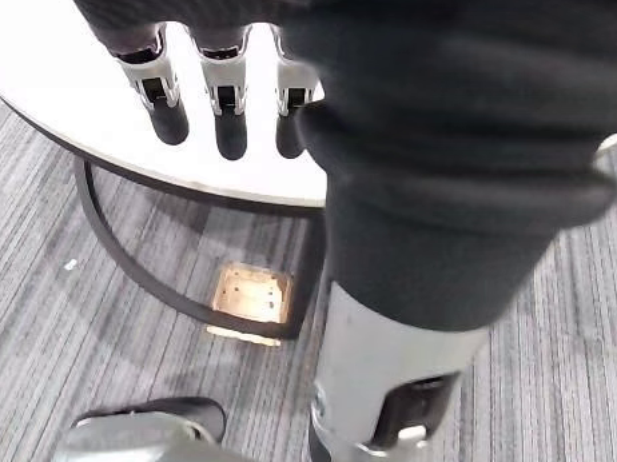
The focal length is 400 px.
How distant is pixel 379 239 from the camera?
7.0 centimetres

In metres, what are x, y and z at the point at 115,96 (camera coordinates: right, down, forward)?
(-0.141, -0.098, 0.292)

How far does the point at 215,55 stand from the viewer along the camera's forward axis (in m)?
0.136

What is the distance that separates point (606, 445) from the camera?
0.602m

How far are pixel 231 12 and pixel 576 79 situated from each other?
0.060 metres

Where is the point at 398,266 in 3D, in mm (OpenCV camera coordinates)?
(16, 6, 72)

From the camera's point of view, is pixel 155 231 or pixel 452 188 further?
pixel 155 231

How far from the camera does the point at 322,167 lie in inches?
2.81

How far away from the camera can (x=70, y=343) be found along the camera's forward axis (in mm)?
548

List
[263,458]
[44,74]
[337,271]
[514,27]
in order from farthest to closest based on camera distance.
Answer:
[263,458], [44,74], [337,271], [514,27]

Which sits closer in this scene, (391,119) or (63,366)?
(391,119)

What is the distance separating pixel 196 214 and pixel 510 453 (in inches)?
22.87

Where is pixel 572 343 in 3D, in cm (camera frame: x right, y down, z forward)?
(41.2, 17.8, 67.0)

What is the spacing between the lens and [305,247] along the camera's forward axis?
0.663 meters

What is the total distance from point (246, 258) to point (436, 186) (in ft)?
1.955

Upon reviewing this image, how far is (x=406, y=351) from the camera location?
8.2 centimetres

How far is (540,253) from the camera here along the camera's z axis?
0.235 feet

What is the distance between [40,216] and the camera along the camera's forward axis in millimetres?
630

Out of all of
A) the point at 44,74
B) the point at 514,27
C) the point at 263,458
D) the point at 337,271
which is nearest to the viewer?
the point at 514,27

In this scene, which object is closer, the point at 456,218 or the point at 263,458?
the point at 456,218

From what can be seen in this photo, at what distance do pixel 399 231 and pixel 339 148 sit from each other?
17 mm

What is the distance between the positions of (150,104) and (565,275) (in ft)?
2.521

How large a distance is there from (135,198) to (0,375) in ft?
1.056
